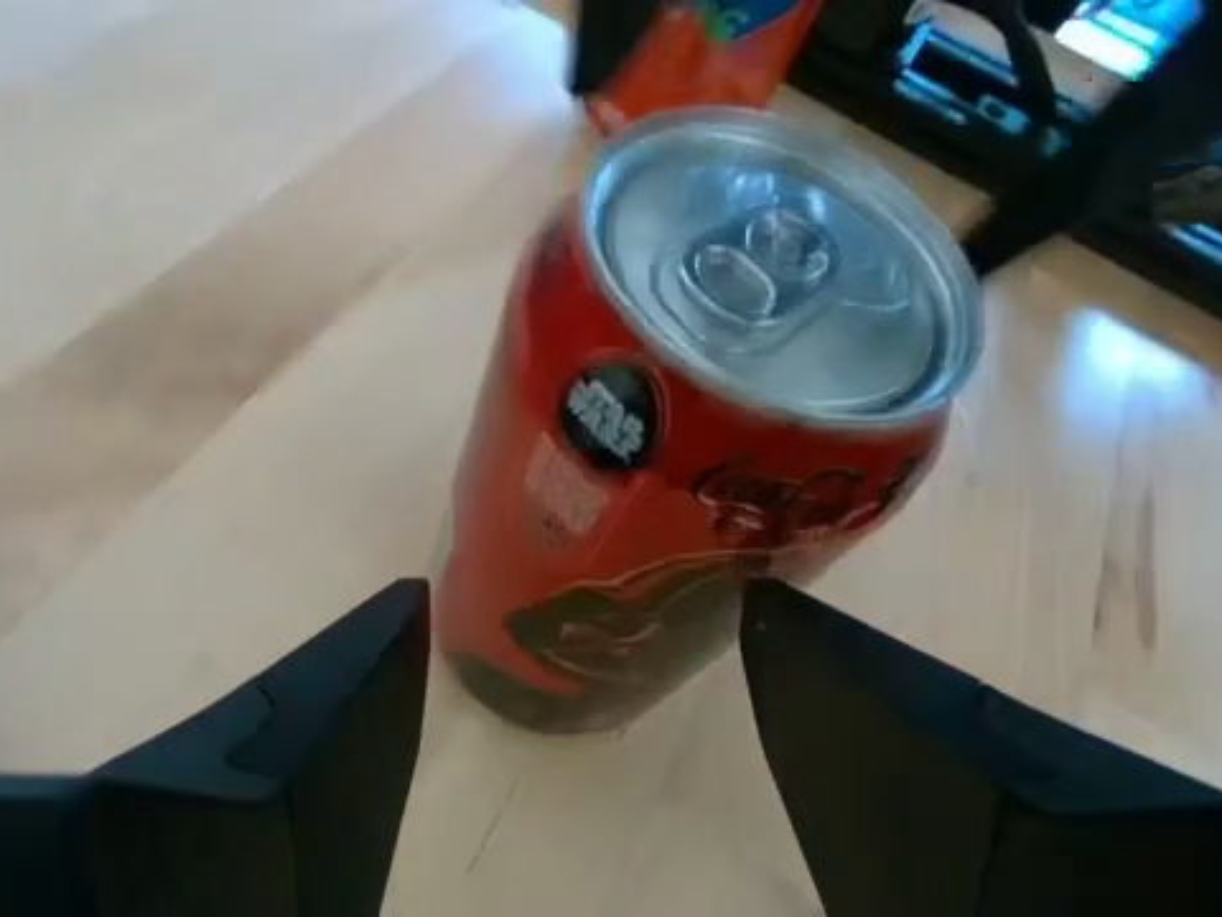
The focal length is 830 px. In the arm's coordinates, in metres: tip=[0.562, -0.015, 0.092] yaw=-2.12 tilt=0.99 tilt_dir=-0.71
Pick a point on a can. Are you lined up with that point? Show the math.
Can: at (742, 332)
Spot straight below the gripper: (459, 784)
Error right in the picture: about 0.009 m
Error up in the picture: about 0.020 m
Picture right, in the arm's axes = (cos(yaw), sin(yaw)) = (cos(-2.12), sin(-2.12)) = (-0.522, -0.853)
Picture up, in the arm's axes = (-sin(yaw), cos(yaw)) = (0.853, -0.522)
Move = error right * picture right + error up * picture up = 0.009 * (-0.522, -0.853) + 0.020 * (0.853, -0.522) = (0.012, -0.018) m
New position = tip + move = (0.562, -0.015) + (0.012, -0.018) = (0.574, -0.033) m
Length of the move = sqrt(0.012^2 + (-0.018)^2) = 0.022 m
Lined up (within 0.02 m)? 0.022 >= 0.02, so no
